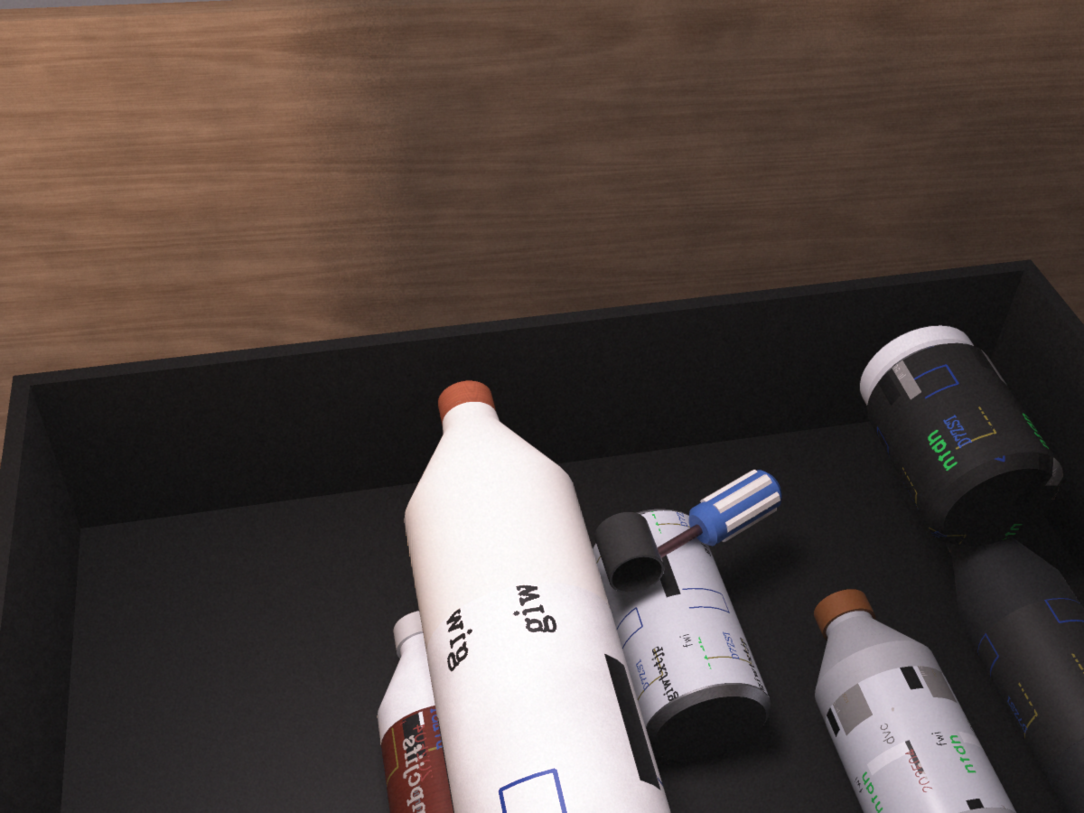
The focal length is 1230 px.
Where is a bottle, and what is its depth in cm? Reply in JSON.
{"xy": [520, 630], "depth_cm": 52.3}
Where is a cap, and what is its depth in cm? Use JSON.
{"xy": [625, 546], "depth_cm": 61.3}
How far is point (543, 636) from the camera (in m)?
0.521
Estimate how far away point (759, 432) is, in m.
0.806
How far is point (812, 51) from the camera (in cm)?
103.3
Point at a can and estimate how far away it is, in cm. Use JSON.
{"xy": [687, 652], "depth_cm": 60.6}
